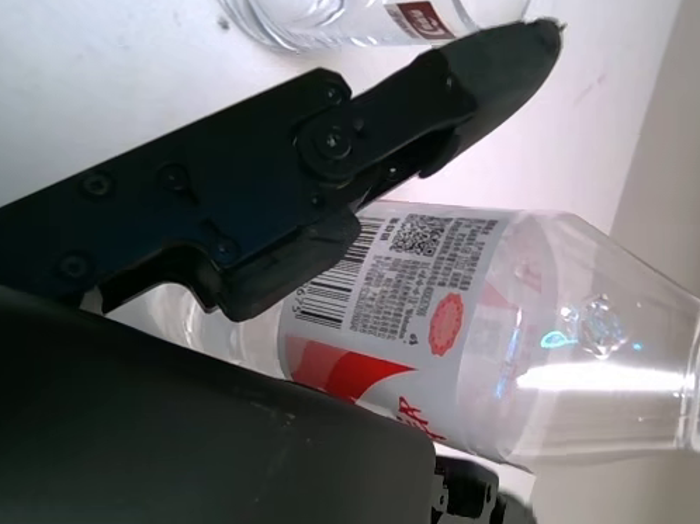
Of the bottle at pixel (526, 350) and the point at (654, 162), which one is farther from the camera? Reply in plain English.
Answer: The point at (654, 162) is farther.
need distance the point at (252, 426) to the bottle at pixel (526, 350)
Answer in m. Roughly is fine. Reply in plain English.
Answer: I'd say 0.06 m.
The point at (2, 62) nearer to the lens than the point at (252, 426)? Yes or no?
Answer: No.
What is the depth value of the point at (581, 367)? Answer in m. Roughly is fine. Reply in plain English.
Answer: I'd say 0.10 m.
